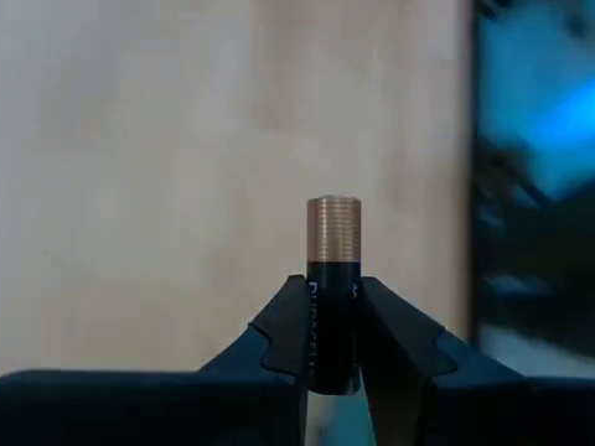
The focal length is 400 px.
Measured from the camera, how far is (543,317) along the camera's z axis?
40.6 centimetres

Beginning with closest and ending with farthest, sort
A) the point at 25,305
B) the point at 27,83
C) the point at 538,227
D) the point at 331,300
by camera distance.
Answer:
the point at 331,300, the point at 25,305, the point at 27,83, the point at 538,227

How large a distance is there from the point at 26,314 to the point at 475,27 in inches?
20.13

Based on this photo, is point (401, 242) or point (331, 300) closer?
point (331, 300)

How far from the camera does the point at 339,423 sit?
0.307 metres

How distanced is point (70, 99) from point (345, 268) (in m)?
0.277

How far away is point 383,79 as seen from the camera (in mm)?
395

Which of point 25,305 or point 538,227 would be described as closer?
point 25,305

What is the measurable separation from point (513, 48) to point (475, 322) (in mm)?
318

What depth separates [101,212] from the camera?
0.915ft

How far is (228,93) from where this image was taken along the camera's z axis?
1.091ft

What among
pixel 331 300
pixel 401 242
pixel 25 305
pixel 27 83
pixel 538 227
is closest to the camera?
pixel 331 300

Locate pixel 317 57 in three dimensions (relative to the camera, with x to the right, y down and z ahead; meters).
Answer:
(0.019, -0.153, 0.373)

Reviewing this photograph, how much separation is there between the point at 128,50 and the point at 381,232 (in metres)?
0.257

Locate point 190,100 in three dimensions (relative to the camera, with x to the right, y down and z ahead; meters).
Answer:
(-0.086, -0.098, 0.319)

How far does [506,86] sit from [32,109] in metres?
0.462

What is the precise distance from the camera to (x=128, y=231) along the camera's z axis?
0.283 meters

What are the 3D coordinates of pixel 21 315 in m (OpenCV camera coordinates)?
(-0.178, 0.060, 0.249)

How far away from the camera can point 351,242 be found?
0.101 meters

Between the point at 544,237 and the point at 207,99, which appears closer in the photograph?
the point at 207,99

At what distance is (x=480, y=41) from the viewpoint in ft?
1.495

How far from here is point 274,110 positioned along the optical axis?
345mm

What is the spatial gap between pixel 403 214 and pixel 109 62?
0.906 ft
